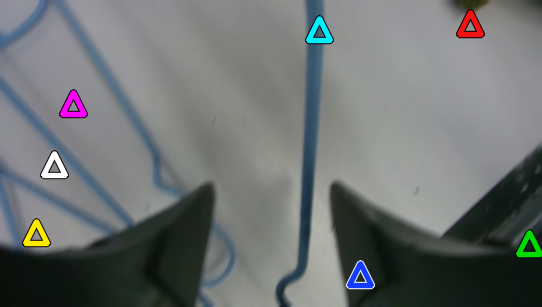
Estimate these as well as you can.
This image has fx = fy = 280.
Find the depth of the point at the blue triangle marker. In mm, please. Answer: 98 mm
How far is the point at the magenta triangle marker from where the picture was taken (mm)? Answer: 172 mm
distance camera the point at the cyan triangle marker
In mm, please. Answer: 205 mm
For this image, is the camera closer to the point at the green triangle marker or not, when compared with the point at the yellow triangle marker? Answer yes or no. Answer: no
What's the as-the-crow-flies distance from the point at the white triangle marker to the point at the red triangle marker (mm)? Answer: 328 mm
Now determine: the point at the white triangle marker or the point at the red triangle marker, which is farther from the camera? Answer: the point at the red triangle marker
